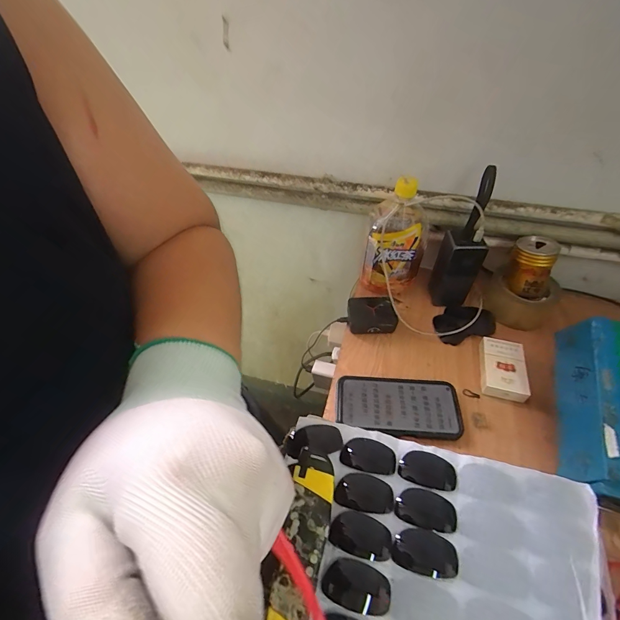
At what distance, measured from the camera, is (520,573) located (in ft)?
0.977

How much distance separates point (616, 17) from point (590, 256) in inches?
18.69

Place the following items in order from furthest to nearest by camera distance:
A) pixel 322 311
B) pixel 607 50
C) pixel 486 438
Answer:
pixel 322 311
pixel 486 438
pixel 607 50

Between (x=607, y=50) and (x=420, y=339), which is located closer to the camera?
(x=607, y=50)

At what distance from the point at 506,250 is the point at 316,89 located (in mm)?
406

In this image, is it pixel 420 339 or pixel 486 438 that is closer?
pixel 486 438

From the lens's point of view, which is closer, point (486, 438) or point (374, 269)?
point (486, 438)

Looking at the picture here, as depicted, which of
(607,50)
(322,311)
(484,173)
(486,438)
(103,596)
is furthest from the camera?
(322,311)

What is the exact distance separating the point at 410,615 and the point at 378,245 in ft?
1.420

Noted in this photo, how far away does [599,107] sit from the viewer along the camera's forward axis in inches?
14.51

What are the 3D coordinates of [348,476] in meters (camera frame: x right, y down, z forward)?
(0.039, 0.167, 0.353)

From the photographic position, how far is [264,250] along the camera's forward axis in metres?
0.801

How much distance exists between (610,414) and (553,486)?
0.345 feet

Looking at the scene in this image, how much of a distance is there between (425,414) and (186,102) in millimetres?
595

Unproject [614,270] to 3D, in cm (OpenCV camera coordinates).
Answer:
(51.8, -6.7, 59.8)

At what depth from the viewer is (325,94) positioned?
1.619 ft

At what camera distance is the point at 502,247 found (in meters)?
0.606

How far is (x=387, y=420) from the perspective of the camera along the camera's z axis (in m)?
0.470

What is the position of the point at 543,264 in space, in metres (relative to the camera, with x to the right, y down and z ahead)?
(0.347, -0.068, 0.521)

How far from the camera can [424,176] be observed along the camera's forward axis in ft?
2.105

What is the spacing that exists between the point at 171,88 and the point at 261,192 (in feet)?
0.672

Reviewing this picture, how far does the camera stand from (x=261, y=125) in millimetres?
558

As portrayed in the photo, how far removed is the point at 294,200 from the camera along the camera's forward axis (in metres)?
0.620
